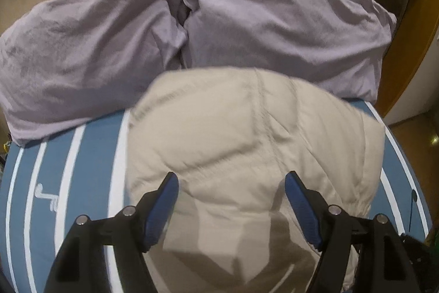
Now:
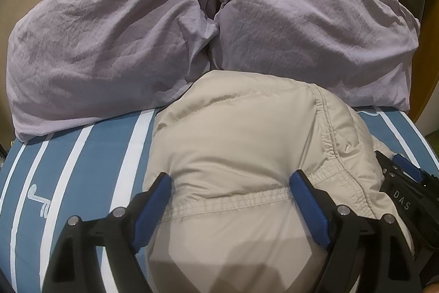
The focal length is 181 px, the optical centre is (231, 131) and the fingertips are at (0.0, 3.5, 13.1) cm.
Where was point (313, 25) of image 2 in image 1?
[270, 32]
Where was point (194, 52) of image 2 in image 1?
[167, 59]
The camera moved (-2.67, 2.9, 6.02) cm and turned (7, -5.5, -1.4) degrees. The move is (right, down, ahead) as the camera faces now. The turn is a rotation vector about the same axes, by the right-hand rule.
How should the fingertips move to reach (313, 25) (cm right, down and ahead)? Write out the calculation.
Same point in image 1: (270, 32)
Lens distortion: too large to triangulate
Depth by eye: about 21.9 cm
Right of the camera: about 12.3 cm
Down from the camera: about -16.0 cm
From the fingertips = (right, down, depth) - fingertips = (12.3, -16.0, 21.9) - (0.0, 3.5, 13.1) = (12.3, -19.5, 8.8) cm
Between the fingers? no
